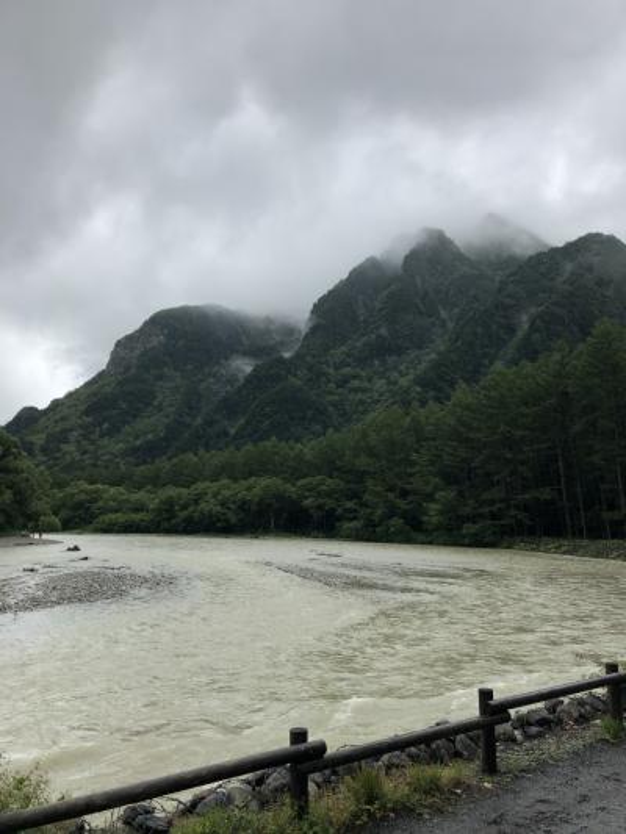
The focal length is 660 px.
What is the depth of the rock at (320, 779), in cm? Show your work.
Edges: (309, 780), (335, 776)
True size ~ 31.9 cm
Size in the image = sqrt((335 - 309)**2 + (780 - 776)**2) = 26 px
Depth = focal length * true size / size in the image = 660 * 31.9 / 26 = 809.8 cm
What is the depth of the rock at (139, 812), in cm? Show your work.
Edges: (122, 823), (152, 805)
True size ~ 39.0 cm
Size in the image = sqrt((152 - 122)**2 + (823 - 805)**2) = 35 px
Depth = focal length * true size / size in the image = 660 * 39.0 / 35 = 735.4 cm
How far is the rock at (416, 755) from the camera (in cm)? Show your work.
Edges: (406, 754), (429, 754)
True size ~ 31.7 cm
Size in the image = 429 - 406 = 23 px
Depth = focal length * true size / size in the image = 660 * 31.7 / 23 = 909.7 cm
